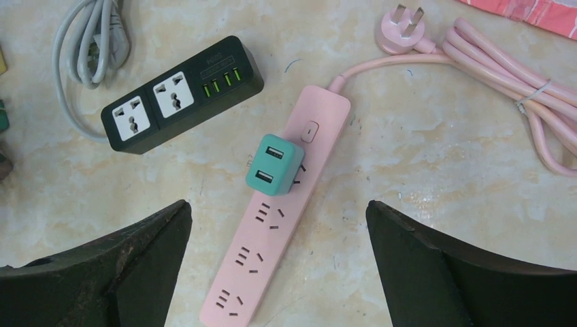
- If someone who confuses left with right were asked to point at the object on the left here, which would they point at, the teal adapter or the plug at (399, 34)?
- The plug
- Looking from the camera, where would a wedge on the pink power strip at (271, 217) stop it from drifting sideways into the plug, left or right?
- Right
- Does a band rising from the image's bottom edge touch the plug before it touches the teal adapter?
- No
